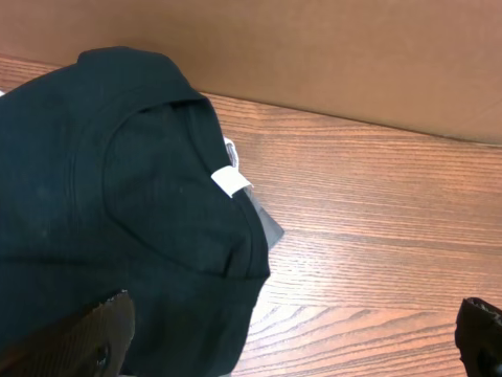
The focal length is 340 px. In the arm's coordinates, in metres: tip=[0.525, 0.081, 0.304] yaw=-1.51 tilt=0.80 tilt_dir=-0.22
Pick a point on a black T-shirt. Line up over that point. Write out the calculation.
Black T-shirt: pixel (99, 215)
Going straight down, the gripper lands at: (227, 298)
Gap right in the picture ≈ -0.100 m
Gap up in the picture ≈ 0.058 m
Picture right, in the arm's axes = (cos(yaw), sin(yaw)) = (cos(-1.51), sin(-1.51)) = (0.061, -0.998)
Picture up, in the arm's axes = (-sin(yaw), cos(yaw)) = (0.998, 0.061)
Move = gap right × picture right + gap up × picture up = -0.100 × (0.061, -0.998) + 0.058 × (0.998, 0.061) = (0.052, 0.103) m
Target = tip + move = (0.525, 0.081) + (0.052, 0.103) = (0.577, 0.184) m
Distance to move = √(0.052² + 0.103²) = 0.115 m
Already lined up (within 0.02 m)? 0.115 ≥ 0.02, so no
